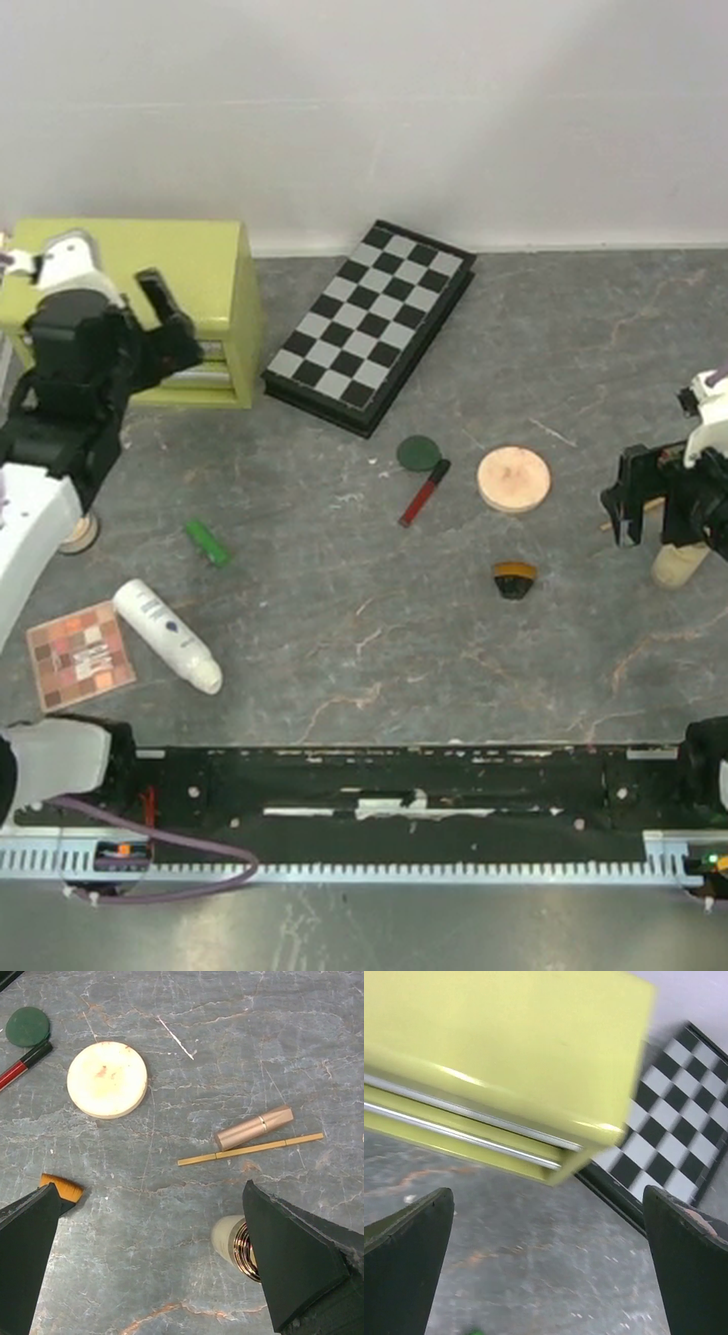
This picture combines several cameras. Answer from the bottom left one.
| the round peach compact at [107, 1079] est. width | 3.5 inches |
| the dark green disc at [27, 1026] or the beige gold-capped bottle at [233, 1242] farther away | The dark green disc |
